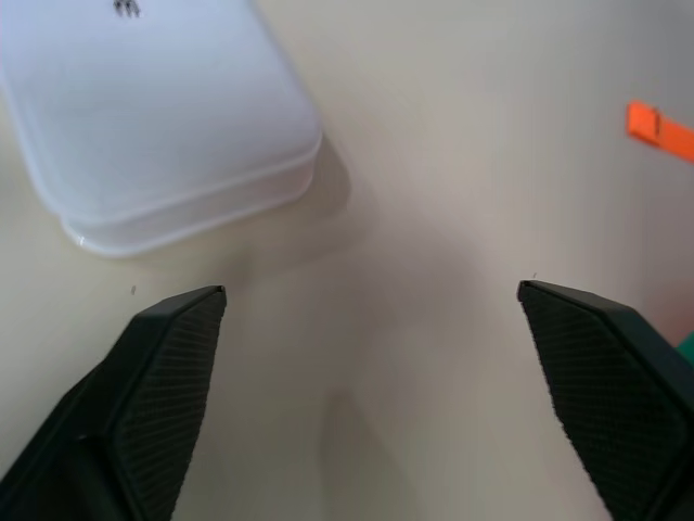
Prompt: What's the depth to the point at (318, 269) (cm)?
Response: Approximately 14.0 cm.

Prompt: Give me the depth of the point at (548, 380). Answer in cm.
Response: It's about 8.9 cm away.

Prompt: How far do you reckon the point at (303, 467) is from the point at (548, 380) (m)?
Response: Straight line: 0.066 m.

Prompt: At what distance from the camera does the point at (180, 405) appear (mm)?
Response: Depth: 72 mm.

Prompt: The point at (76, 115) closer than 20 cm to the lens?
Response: Yep.

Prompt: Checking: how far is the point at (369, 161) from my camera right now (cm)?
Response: Looks like 16.2 cm.

